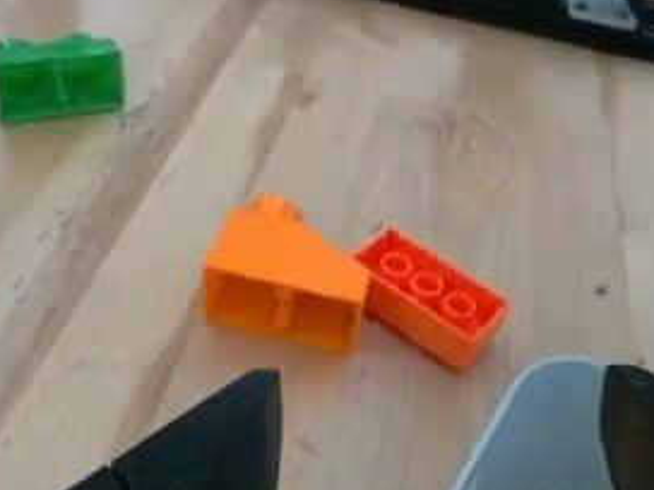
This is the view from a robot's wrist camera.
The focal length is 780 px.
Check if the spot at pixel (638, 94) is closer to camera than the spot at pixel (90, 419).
No.
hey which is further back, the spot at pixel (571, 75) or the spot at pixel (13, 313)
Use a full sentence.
When the spot at pixel (571, 75) and the spot at pixel (13, 313) are compared by camera distance, the farther is the spot at pixel (571, 75).
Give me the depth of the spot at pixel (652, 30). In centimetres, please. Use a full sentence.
The camera is separated from the spot at pixel (652, 30) by 55.3 centimeters.
